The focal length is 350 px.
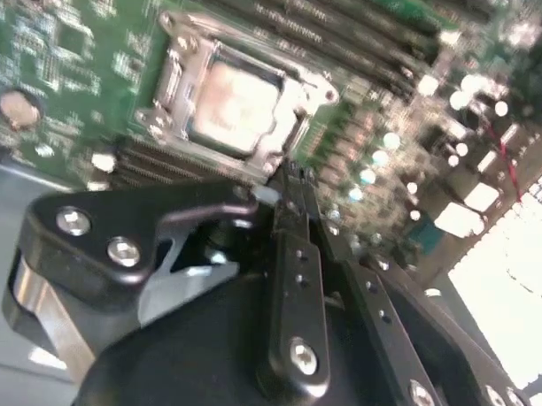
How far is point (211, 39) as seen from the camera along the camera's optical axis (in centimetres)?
18.0

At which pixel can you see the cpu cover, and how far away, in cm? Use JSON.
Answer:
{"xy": [290, 81], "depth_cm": 19.0}

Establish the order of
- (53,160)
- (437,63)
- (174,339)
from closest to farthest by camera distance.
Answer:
1. (174,339)
2. (437,63)
3. (53,160)

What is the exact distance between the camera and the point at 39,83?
195 millimetres

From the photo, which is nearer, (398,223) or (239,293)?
(239,293)

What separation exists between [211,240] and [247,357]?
0.048 m

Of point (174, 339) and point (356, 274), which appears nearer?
point (174, 339)

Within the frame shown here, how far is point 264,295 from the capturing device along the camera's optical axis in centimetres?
8.0

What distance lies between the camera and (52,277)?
6.6 centimetres

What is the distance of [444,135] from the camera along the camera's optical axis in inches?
8.21

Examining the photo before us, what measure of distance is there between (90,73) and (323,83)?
0.130 metres

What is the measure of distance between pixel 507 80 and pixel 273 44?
13.3 centimetres

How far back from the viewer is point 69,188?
22.7cm

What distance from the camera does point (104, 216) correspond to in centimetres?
7.4

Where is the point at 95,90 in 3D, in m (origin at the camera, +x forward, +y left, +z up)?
(0.198, 0.100, 0.064)

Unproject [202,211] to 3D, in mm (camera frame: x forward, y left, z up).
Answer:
(95, 19, -2)

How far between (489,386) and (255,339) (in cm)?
5.6

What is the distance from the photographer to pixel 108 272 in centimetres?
6.4
